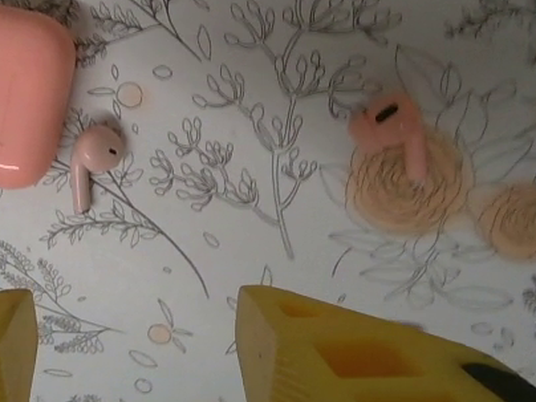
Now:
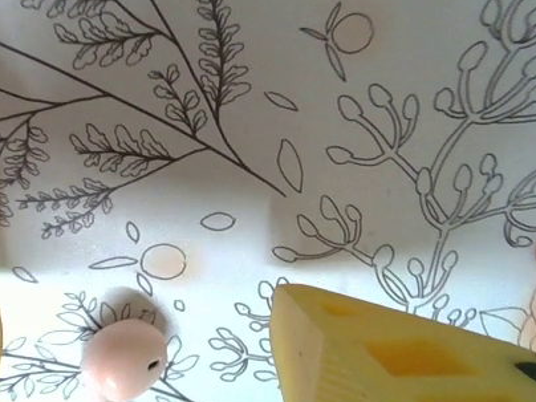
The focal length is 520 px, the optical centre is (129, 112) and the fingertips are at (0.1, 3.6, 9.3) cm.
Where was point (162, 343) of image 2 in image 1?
[121, 149]
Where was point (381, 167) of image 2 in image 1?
[255, 50]
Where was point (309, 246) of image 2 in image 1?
[214, 97]
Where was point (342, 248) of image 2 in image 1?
[233, 102]
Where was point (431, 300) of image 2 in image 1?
[288, 151]
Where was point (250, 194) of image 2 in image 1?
[181, 57]
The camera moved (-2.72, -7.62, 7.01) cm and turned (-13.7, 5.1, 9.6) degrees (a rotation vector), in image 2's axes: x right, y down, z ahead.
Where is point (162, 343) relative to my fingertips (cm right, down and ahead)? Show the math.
Match in image 1: (121, 149)
Lens distortion: small
With the camera's turn undone = (121, 149) rotated by (13.7, -5.1, -9.6) degrees = (70, 29)
Disparity in y = 29 − 343 = -314 px
Pixels from centre = 29 − 112 = -83 px
Depth = (focal length × move down − pixels from centre × move ahead) ÷ disparity = (520 × (-7.62) − (-83) × 7.01) ÷ (-314) = (-3962.4 − (-581.83)) ÷ (-314) = -3380.57 ÷ (-314) = 10.8 cm
Right of the camera = (x − centre x) × depth ÷ focal length = (162 − 129) × 10.8 ÷ 520 = 0.7 cm
Down from the camera = (y − centre y) × depth ÷ focal length = (343 − 112) × 10.8 ÷ 520 = 4.8 cm
From the fingertips = (right, down, depth) − fingertips = (0.7, 4.8, 10.8) − (0.1, 3.6, 9.3) = (0.6, 1.2, 1.5) cm
Is that point where the fingertips would close? maybe
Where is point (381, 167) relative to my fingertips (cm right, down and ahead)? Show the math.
Match in image 1: (255, 50)
Lens distortion: small
With the camera's turn undone = (255, 50) rotated by (13.7, -5.1, -9.6) degrees = (190, -97)
Disparity in y = -97 − 167 = -264 px
Pixels from centre = -97 − 112 = -209 px
Depth = (focal length × move down − pixels from centre × move ahead) ÷ disparity = (520 × (-7.62) − (-209) × 7.01) ÷ (-264) = (-3962.4 − (-1465.09)) ÷ (-264) = -2497.31 ÷ (-264) = 9.5 cm
Right of the camera = (x − centre x) × depth ÷ focal length = (381 − 129) × 9.5 ÷ 520 = 4.6 cm
Down from the camera = (y − centre y) × depth ÷ focal length = (167 − 112) × 9.5 ÷ 520 = 1.0 cm
From the fingertips = (right, down, depth) − fingertips = (4.6, 1.0, 9.5) − (0.1, 3.6, 9.3) = (4.5, -2.6, 0.2) cm
Is that point where the fingertips would close? no
